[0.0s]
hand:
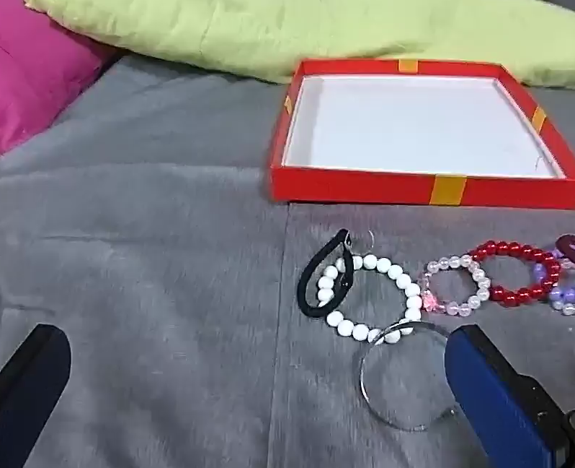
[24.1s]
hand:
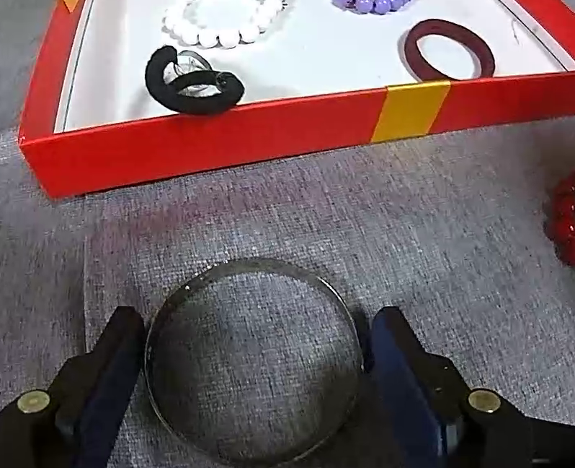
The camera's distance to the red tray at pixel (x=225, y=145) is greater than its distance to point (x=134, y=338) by 3.8 centimeters.
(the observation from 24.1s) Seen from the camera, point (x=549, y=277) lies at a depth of 13.3 centimeters.
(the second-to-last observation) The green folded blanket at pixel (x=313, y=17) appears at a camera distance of 53.0 centimeters.
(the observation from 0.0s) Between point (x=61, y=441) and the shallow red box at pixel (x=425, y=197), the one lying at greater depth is the shallow red box at pixel (x=425, y=197).
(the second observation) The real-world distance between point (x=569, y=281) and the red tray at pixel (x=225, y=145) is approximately 12.9 centimeters.
